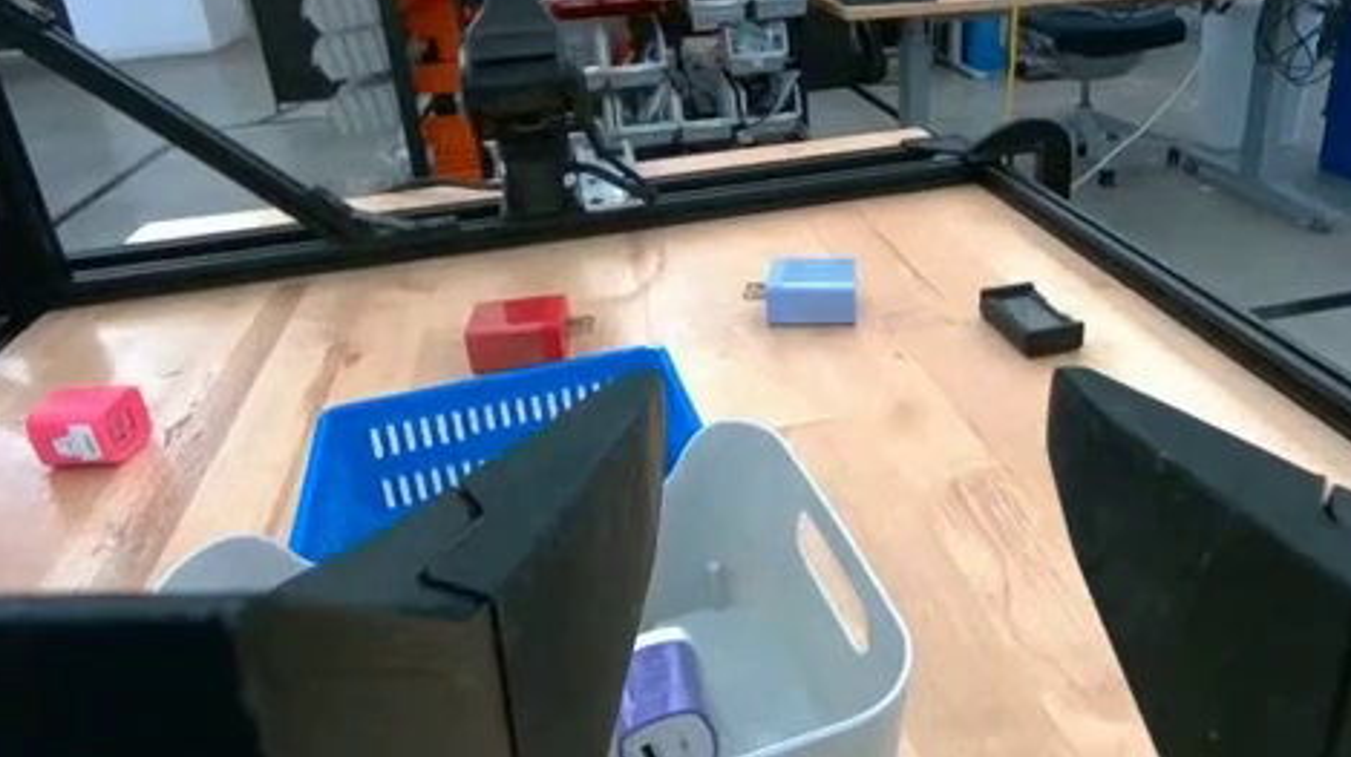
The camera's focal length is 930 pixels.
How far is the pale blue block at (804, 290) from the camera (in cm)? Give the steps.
Actual span ≈ 5.3 cm
Endpoints: (767, 290), (856, 290)
Span in the image = 856 − 767 = 89 px
Distance = focal length × actual span ÷ span in the image = 930 × 5.3 ÷ 89 = 55.4 cm
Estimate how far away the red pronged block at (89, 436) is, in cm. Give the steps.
Actual span ≈ 3.9 cm
Endpoints: (89, 387), (89, 464)
Span in the image = 464 − 387 = 77 px
Distance = focal length × actual span ÷ span in the image = 930 × 3.9 ÷ 77 = 47.1 cm
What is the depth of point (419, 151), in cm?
261.6
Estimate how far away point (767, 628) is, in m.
0.331
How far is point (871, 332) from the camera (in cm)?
54.5
